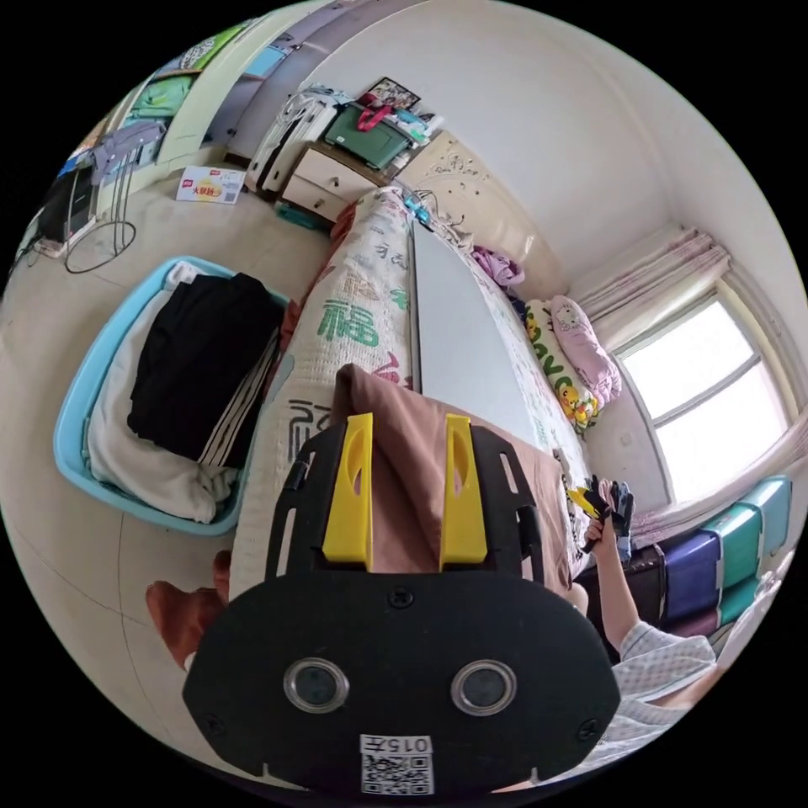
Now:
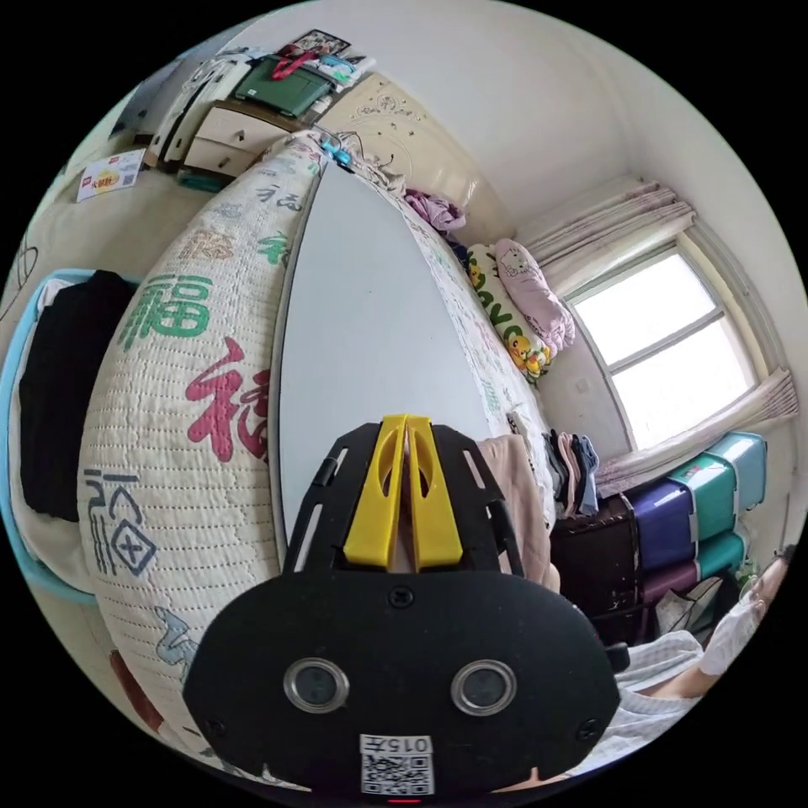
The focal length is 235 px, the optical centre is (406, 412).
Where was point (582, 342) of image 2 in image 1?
[628, 395]
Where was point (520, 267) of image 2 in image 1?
[572, 322]
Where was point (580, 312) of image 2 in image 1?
[627, 366]
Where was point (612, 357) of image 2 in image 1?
[656, 411]
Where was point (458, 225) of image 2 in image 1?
[517, 280]
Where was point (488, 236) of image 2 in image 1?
[544, 293]
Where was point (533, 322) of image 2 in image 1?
[582, 374]
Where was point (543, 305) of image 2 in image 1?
[591, 358]
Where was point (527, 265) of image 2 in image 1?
[578, 320]
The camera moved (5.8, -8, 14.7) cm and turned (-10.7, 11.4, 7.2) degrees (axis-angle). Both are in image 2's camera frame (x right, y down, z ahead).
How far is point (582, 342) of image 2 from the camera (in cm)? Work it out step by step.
Match in image 1: (628, 395)
Lens distortion: too large to triangulate
Estimated depth ≈ 152.1 cm
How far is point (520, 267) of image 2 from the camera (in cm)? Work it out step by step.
Match in image 1: (572, 322)
Lens distortion: too large to triangulate
Estimated depth ≈ 127.1 cm
